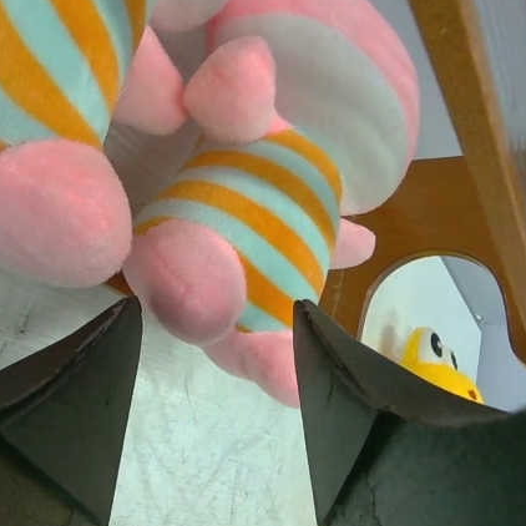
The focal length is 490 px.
**Question:** Would the gripper have to move left or right to meet the pink toy at <303, 92>?
**Answer:** right

**Question:** What's the approach distance from the fingertips to the pink toy at <303, 92>? (in cm) Just the number.
**Answer:** 7.4

